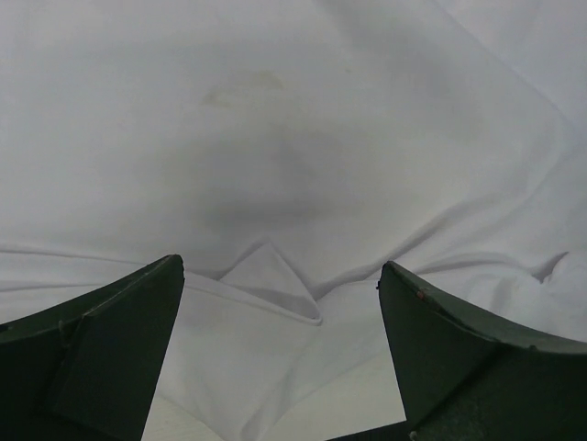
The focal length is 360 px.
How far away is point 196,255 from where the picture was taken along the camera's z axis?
0.229 m

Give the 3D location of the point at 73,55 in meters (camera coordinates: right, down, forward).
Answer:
(-0.114, -0.088, 0.186)

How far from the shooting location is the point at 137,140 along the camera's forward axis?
0.204 m

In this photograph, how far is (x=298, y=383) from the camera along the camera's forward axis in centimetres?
27.2

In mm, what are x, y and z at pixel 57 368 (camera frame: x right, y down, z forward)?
(-47, 29, 72)

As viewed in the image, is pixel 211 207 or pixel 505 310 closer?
pixel 211 207

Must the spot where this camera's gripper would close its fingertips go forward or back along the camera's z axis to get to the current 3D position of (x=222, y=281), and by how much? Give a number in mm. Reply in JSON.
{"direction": "forward", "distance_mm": 87}

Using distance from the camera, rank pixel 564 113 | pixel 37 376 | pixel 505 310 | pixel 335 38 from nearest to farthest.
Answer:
pixel 37 376 < pixel 335 38 < pixel 564 113 < pixel 505 310

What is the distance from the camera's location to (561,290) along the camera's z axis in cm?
30.6

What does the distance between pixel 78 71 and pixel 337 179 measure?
0.523ft

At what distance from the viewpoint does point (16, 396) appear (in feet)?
0.202

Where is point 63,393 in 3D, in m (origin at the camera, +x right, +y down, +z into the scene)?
(-0.047, 0.035, 0.074)

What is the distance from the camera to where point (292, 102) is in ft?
0.712

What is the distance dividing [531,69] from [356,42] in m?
0.129

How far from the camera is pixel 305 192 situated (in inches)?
9.19

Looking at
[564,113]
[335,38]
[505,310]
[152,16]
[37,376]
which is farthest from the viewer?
[505,310]

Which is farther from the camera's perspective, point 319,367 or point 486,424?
point 319,367

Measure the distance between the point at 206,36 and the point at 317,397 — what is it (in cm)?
26.1

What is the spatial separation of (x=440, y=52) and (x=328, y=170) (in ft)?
0.338

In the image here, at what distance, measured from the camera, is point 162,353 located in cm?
12.9

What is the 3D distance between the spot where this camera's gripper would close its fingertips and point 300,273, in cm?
10.0

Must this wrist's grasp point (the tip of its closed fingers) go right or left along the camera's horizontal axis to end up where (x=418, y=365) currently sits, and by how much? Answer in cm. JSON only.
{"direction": "right", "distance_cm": 4.1}

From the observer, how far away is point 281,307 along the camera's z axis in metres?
0.251

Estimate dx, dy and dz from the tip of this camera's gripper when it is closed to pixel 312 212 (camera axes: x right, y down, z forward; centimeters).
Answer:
(1.9, -2.5, 8.9)

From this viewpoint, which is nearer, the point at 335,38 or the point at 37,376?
the point at 37,376

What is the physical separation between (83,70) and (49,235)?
9.5 cm

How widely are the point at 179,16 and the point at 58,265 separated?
0.158 m
